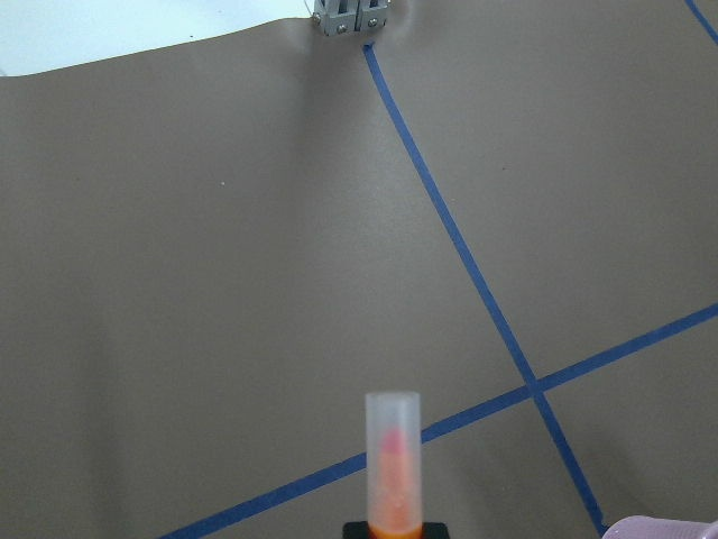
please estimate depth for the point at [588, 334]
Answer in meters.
Approx. 0.429 m
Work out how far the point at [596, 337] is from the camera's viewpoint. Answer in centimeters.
Approx. 42.8 cm
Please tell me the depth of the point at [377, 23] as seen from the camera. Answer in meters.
Approx. 0.511 m
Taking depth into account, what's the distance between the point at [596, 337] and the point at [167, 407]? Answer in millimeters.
Approx. 339 mm
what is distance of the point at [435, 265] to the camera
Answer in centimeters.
Approx. 43.4 cm
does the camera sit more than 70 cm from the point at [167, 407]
No
